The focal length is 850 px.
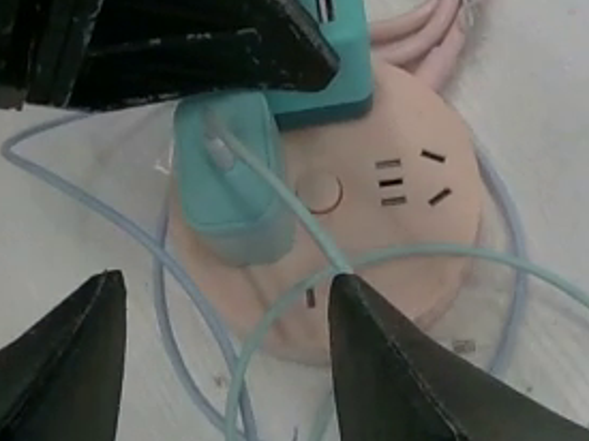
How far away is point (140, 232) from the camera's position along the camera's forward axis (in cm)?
30.8

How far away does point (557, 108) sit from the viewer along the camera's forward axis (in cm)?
29.4

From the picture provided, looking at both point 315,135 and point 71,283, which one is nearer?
point 315,135

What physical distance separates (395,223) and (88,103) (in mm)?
104

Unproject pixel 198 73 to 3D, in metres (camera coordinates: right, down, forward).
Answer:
(-0.026, -0.039, 0.221)

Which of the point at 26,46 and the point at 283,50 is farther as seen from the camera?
the point at 283,50

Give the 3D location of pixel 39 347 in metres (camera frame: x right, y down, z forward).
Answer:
(-0.032, 0.016, 0.106)

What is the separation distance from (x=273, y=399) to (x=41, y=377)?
0.647ft

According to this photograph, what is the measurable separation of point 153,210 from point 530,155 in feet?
0.444

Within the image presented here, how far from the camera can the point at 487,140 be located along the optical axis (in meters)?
0.296

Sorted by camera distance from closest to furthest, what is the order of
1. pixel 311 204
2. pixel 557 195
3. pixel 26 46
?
pixel 26 46 < pixel 311 204 < pixel 557 195

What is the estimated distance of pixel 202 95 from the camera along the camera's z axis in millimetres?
230

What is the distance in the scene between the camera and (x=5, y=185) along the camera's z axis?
32.6cm

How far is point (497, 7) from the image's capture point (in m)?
0.308

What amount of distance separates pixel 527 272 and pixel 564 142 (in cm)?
4.7

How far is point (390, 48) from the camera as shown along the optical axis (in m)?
0.301

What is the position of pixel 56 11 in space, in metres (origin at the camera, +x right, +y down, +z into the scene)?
(-0.050, -0.044, 0.173)

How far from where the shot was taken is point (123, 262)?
0.308 meters

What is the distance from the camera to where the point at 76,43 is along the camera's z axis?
0.182 meters

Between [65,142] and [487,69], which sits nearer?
[487,69]

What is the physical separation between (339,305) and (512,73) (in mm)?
190

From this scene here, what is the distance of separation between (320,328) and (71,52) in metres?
0.124

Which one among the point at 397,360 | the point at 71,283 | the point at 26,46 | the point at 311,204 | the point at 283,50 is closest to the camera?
the point at 397,360
